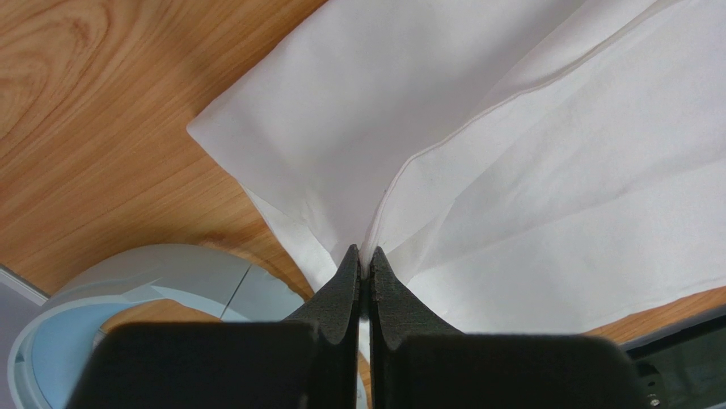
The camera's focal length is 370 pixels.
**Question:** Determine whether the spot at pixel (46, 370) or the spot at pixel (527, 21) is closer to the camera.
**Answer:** The spot at pixel (527, 21).

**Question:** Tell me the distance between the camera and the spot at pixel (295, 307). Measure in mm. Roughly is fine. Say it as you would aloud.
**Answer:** Two hundred twelve millimetres.

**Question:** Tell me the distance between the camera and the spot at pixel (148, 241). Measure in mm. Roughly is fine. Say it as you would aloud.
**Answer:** Two hundred twelve millimetres.

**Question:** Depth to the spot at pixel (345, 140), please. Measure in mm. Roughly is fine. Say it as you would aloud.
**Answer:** One hundred eighty-nine millimetres.

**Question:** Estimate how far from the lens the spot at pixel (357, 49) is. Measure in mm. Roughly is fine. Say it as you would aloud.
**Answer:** One hundred sixty-seven millimetres.

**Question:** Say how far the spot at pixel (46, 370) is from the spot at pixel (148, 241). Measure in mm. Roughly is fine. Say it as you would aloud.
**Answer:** Ninety-eight millimetres.

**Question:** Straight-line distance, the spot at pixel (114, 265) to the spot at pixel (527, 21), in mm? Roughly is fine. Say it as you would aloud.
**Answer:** Two hundred thirty-eight millimetres.

